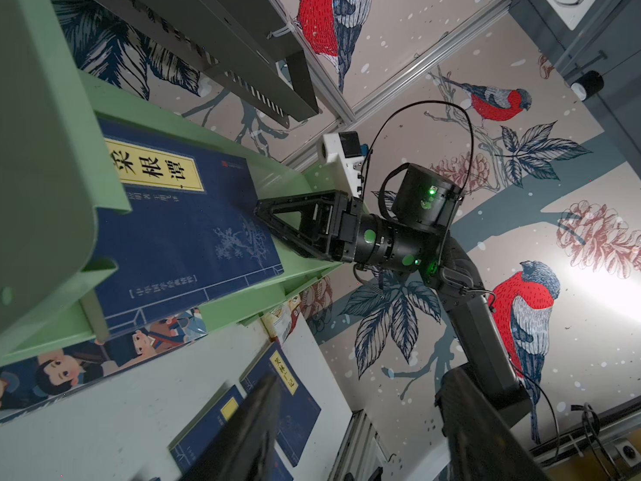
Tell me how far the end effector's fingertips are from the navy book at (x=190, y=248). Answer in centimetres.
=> 17.8
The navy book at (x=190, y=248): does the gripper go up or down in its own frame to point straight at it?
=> down
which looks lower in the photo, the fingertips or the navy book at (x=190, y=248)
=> the fingertips
